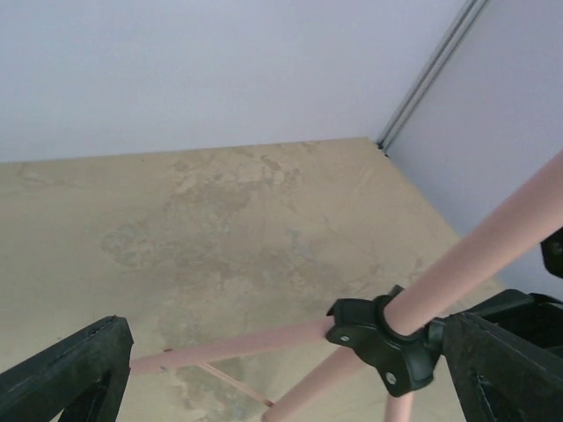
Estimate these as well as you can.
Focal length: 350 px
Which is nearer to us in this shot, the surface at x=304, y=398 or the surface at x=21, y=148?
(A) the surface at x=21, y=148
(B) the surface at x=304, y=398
B

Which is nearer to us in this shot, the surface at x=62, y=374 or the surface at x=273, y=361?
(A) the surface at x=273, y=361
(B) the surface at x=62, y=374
B

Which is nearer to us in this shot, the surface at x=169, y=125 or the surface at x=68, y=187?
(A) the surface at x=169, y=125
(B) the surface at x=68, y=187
B

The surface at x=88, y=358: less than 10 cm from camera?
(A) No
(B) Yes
B

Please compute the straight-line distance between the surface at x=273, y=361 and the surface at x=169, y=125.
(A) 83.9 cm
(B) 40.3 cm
B

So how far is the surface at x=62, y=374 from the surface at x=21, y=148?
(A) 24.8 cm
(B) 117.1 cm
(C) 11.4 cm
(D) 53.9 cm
D

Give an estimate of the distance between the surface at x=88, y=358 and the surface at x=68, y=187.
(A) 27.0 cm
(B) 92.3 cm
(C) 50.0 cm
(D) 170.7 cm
C

